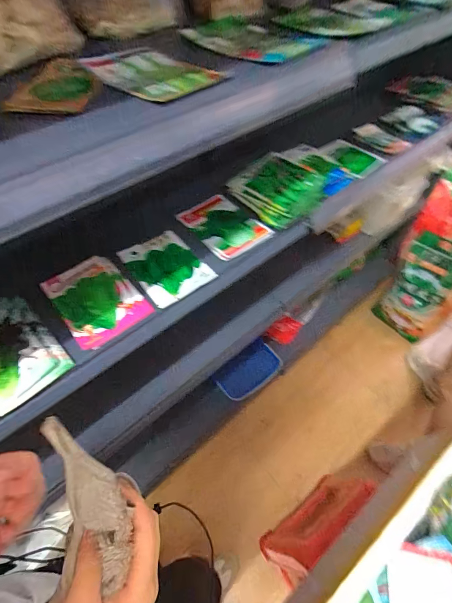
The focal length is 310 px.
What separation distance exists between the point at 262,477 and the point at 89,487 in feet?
3.939

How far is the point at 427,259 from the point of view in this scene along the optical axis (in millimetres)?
1426

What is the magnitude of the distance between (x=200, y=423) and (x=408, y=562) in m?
0.792

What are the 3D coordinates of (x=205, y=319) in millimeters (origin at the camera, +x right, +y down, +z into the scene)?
(-72, 63, 1128)

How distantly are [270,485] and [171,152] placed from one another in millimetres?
1259

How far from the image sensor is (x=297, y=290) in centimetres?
113.2

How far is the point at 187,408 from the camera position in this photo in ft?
4.015

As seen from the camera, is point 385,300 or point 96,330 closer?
point 96,330

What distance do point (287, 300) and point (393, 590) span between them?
74.5 cm

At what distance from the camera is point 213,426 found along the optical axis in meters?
1.226

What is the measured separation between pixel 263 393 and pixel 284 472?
326mm

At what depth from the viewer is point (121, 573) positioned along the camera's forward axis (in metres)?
0.207

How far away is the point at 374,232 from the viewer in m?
1.254

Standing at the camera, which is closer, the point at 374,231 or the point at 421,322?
the point at 374,231

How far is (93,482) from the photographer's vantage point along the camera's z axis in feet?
0.710

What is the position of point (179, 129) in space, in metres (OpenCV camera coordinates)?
(-0.054, -0.198, 0.363)

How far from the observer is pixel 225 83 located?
1.326ft

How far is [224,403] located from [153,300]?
779 millimetres

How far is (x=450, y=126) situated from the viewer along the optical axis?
101.0 cm

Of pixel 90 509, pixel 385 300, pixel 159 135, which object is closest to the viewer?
pixel 90 509

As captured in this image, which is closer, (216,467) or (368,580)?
(368,580)

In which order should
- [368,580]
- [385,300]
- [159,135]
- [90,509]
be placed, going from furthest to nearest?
[385,300] > [368,580] > [159,135] > [90,509]

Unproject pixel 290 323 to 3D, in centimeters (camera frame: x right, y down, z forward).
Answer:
(28.9, 9.7, 139.6)
